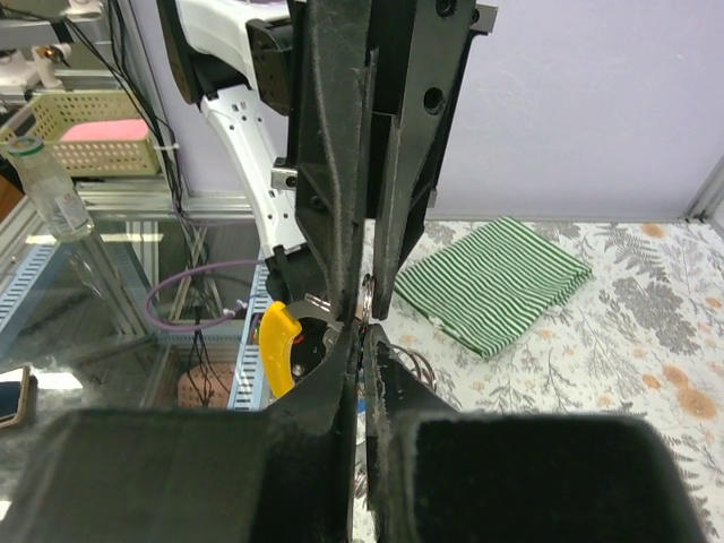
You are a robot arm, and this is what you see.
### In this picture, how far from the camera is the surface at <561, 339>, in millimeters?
About 631 millimeters

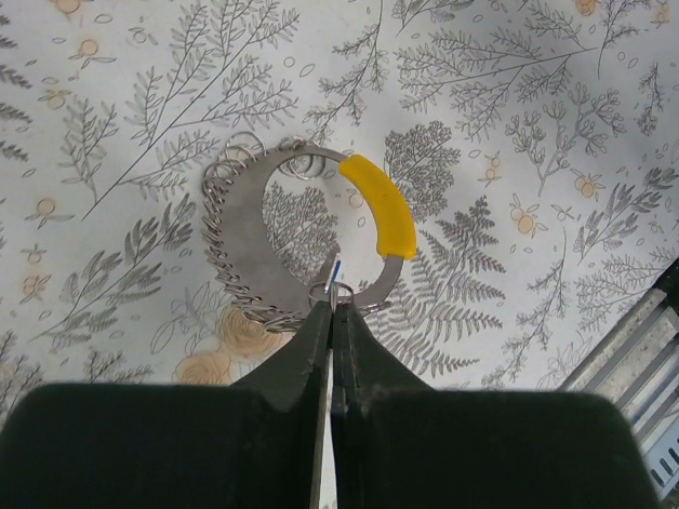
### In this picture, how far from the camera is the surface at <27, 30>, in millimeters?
About 218 millimeters

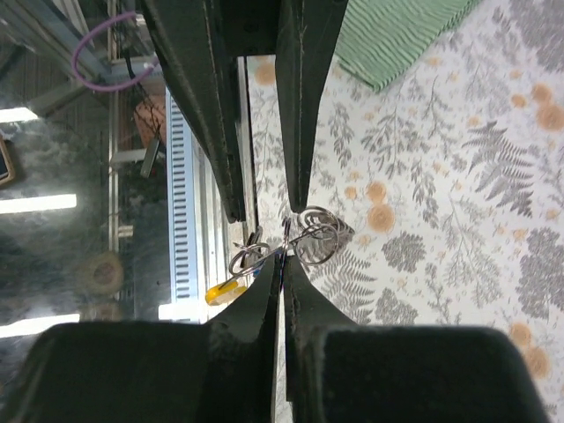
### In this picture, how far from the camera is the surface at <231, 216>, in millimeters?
About 134 millimeters

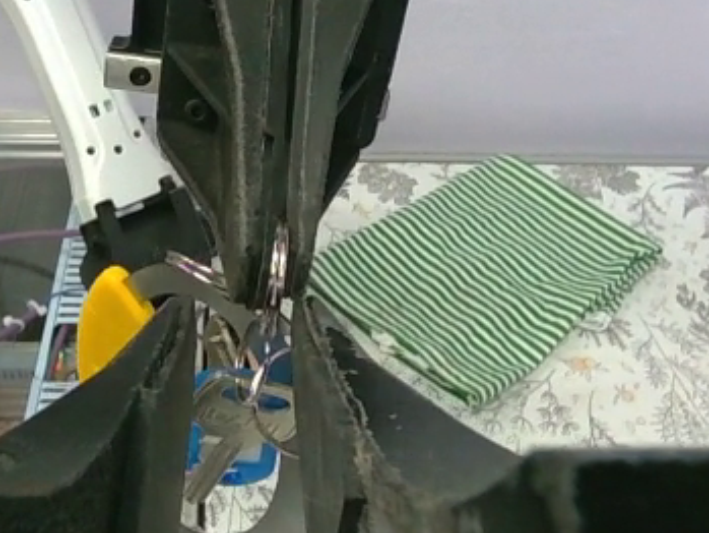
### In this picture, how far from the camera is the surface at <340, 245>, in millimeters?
About 717 millimeters

